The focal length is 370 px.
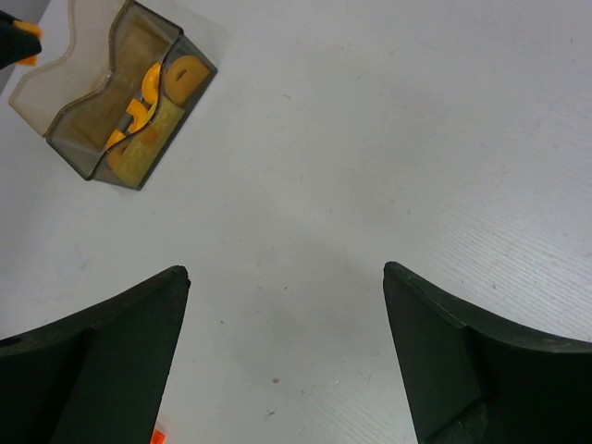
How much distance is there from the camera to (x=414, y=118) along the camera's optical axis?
0.30m

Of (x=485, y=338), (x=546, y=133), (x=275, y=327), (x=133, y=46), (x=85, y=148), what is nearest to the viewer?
(x=485, y=338)

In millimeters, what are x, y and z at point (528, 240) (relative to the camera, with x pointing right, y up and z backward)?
(163, -11, -256)

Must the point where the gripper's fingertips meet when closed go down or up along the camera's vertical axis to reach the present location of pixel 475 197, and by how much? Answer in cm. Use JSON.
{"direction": "up", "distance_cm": 4.0}

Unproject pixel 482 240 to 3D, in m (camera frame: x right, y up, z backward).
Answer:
(0.135, -0.012, -0.267)

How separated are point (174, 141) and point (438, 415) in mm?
356

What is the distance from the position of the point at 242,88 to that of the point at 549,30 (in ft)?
0.85

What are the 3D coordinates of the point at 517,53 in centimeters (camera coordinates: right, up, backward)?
(16.7, 13.1, -27.5)

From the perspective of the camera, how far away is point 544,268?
0.25 metres

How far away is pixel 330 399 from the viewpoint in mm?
289

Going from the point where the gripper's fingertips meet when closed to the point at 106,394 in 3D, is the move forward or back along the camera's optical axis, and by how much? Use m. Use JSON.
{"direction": "back", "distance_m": 0.062}

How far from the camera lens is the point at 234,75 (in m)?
0.36

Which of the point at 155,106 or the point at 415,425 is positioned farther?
the point at 155,106

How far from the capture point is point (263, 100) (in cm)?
34.8

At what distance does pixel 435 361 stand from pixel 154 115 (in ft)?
1.08

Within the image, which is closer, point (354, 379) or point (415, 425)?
point (415, 425)

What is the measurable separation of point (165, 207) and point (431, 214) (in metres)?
0.25

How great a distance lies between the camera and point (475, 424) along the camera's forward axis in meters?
0.07

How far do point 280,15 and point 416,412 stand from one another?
362mm

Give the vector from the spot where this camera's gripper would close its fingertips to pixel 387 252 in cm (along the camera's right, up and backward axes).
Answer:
(7.6, -0.2, -14.0)

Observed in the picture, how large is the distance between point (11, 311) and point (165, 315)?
1.409 ft

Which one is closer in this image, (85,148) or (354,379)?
(354,379)

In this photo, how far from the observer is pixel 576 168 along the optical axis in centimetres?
25.2

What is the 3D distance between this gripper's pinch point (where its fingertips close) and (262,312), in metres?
0.18

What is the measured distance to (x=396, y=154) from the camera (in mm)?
297

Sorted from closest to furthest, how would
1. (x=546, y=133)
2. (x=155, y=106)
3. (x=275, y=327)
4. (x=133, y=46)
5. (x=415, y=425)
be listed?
(x=415, y=425) < (x=546, y=133) < (x=275, y=327) < (x=155, y=106) < (x=133, y=46)

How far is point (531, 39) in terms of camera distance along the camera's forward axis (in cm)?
27.3
